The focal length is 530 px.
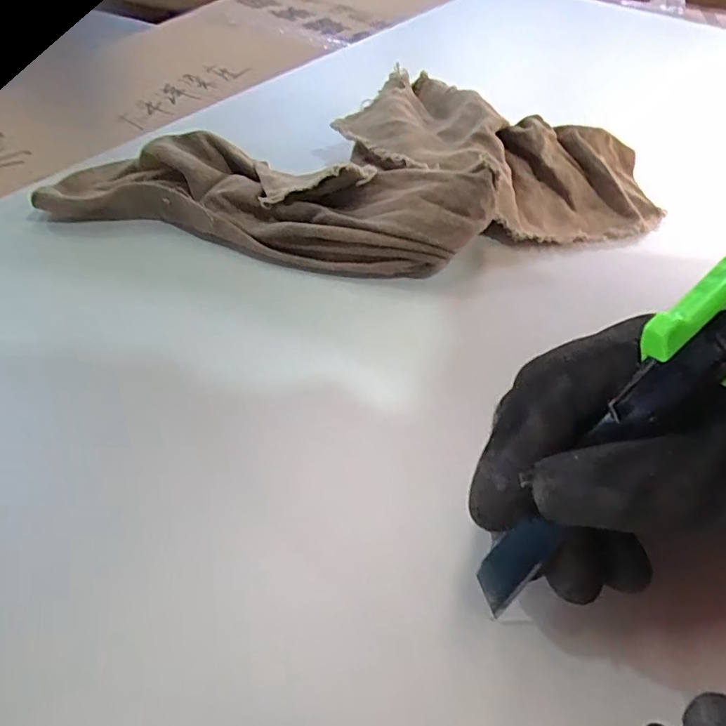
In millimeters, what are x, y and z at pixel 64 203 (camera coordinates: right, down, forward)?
(-157, -84, 281)

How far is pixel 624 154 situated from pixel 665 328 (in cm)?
28.7

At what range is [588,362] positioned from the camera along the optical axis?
0.159 m

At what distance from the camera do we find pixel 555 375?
0.523ft

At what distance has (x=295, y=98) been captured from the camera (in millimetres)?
481

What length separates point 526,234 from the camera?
0.316 m

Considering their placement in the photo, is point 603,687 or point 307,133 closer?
point 603,687

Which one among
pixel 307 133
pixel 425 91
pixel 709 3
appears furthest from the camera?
pixel 709 3

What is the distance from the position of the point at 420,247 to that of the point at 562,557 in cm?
16.5

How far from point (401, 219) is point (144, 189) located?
0.138m

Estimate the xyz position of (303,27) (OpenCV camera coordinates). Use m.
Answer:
(-0.068, -0.382, 0.609)

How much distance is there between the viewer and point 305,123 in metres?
0.509

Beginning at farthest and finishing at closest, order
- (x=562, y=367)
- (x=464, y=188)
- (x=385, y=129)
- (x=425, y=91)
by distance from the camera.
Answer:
(x=425, y=91)
(x=385, y=129)
(x=464, y=188)
(x=562, y=367)

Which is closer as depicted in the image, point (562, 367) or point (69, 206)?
point (562, 367)

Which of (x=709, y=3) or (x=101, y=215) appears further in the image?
(x=709, y=3)

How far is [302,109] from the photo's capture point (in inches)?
19.65

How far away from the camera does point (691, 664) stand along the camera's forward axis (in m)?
0.168

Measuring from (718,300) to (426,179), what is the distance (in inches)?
6.93

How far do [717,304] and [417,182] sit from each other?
0.179 m

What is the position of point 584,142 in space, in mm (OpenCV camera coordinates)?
(152, -151, 368)

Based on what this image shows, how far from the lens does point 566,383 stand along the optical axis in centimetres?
15.7

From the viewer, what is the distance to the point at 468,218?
281mm

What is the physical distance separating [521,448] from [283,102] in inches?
16.87
